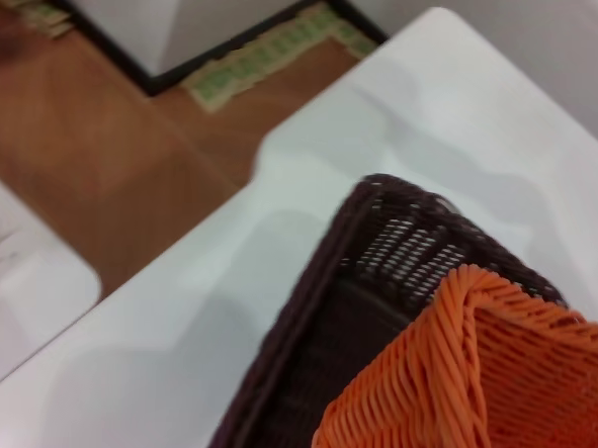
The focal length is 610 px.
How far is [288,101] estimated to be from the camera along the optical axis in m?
1.659

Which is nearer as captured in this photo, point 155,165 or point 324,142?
point 324,142

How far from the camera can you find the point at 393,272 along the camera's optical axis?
49.0 cm

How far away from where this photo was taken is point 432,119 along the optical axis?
0.664m

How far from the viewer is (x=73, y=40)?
1.451 m

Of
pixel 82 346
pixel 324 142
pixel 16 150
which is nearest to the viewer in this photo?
pixel 82 346

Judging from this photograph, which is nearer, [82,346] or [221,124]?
[82,346]

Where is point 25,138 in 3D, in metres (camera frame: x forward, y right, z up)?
(1.275, -0.562, 0.177)

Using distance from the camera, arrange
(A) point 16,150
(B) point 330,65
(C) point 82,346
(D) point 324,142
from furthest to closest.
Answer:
(B) point 330,65 > (A) point 16,150 > (D) point 324,142 > (C) point 82,346

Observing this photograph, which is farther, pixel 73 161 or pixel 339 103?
pixel 73 161

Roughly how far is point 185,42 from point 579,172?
3.291ft

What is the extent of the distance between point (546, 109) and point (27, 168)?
0.975 metres

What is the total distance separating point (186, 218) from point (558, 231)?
848 millimetres

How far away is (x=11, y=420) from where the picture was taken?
360 millimetres

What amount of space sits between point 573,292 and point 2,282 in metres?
0.731

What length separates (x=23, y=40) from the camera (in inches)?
54.93

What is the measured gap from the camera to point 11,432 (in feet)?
1.172

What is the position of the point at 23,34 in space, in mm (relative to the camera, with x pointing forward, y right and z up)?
(1405, -624, 430)

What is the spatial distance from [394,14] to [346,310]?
1.524 metres

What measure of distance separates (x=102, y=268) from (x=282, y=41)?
2.961 ft

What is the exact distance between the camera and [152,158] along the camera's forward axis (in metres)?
1.374

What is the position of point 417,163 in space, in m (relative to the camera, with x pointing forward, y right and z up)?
(0.620, 0.120, 0.062)

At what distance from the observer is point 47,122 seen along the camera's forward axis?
1313 millimetres
